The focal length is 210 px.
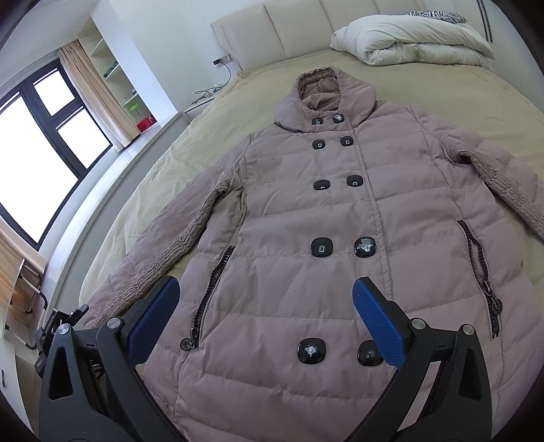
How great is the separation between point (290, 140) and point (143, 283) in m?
0.405

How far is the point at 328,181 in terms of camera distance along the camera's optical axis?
30.9cm

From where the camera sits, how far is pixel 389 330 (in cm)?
6.6

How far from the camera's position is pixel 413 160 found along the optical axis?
0.259m

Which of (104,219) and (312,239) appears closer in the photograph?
(312,239)

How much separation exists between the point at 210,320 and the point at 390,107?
1.667ft

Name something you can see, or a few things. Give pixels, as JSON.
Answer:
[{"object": "headboard", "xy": [306, 30]}]

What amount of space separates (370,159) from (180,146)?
729mm

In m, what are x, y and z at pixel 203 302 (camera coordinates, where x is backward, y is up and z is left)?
(-0.244, -0.107, 0.079)

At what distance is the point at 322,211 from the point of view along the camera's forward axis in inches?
10.52

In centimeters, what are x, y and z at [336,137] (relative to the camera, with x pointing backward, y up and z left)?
(-38.1, 15.9, -14.0)

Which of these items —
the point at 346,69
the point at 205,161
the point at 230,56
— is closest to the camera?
the point at 205,161

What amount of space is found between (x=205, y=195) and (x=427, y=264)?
39.4cm

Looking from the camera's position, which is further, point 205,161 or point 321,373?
point 205,161

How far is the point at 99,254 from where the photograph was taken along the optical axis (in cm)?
50.0

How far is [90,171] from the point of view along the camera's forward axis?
1692mm

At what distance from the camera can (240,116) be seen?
74.2 centimetres

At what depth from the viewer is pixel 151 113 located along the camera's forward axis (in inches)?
73.87
